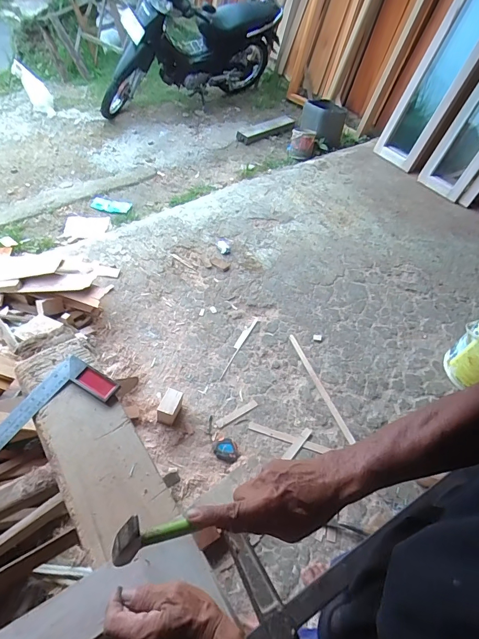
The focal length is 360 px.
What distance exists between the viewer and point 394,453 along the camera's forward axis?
405 mm

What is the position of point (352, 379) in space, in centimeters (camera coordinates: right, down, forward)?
(47.6, 25.3, 153.6)

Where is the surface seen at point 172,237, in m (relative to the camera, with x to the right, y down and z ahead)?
(-0.365, -0.444, 1.974)

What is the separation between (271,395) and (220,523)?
1120 millimetres

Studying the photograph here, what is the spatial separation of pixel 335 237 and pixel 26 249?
5.594 ft

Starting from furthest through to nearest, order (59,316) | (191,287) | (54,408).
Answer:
(191,287)
(59,316)
(54,408)

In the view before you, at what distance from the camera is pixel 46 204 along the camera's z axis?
2186 millimetres

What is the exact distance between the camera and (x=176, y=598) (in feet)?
1.282

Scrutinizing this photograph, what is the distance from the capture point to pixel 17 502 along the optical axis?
0.651m

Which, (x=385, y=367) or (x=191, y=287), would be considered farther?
(x=191, y=287)

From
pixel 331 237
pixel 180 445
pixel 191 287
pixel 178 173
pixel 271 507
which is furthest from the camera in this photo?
pixel 178 173

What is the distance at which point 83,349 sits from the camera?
72.1 centimetres

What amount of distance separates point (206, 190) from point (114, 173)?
25.43 inches

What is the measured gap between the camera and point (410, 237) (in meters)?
2.188

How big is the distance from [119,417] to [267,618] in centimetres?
37.8

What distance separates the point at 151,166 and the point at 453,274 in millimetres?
2038

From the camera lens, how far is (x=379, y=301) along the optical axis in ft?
5.995

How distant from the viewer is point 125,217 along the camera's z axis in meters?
2.182

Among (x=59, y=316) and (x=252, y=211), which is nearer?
(x=59, y=316)

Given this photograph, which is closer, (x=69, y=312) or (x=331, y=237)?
(x=69, y=312)

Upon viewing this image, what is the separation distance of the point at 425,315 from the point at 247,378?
97.6 cm

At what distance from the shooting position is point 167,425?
4.414ft

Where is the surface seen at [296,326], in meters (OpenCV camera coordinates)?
(0.265, 0.033, 1.685)
